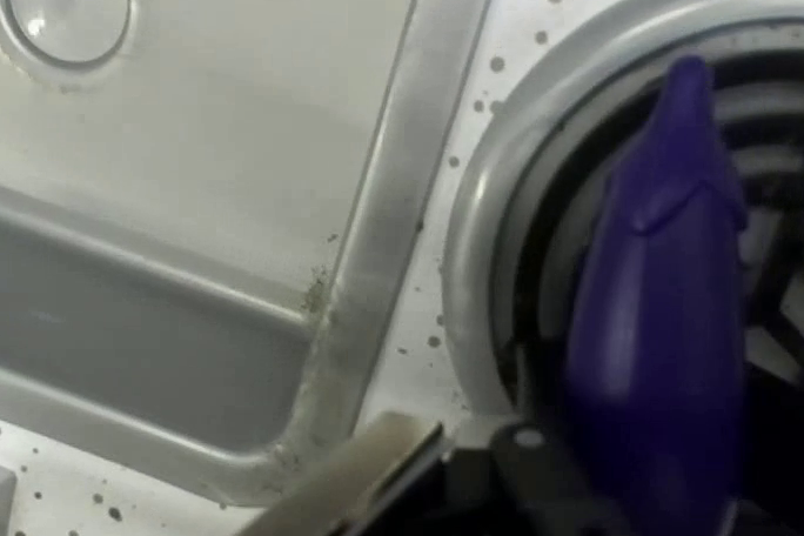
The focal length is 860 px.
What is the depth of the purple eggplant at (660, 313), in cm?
13.6
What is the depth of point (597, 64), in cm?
16.7
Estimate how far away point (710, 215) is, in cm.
13.3
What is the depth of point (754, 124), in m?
0.164
